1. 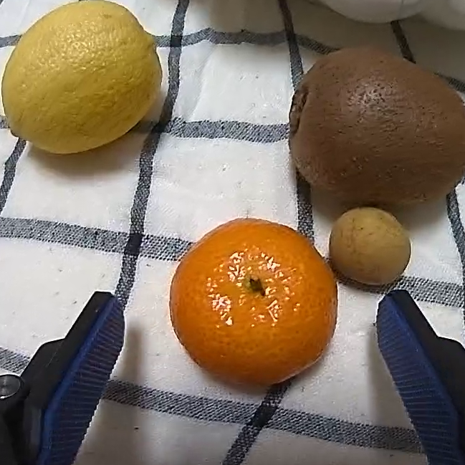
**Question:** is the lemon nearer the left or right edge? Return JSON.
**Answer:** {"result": "left"}

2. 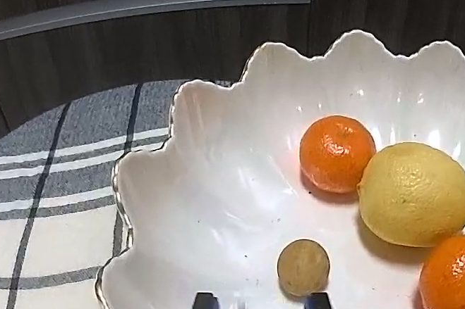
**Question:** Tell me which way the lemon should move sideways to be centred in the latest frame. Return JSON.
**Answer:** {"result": "left"}

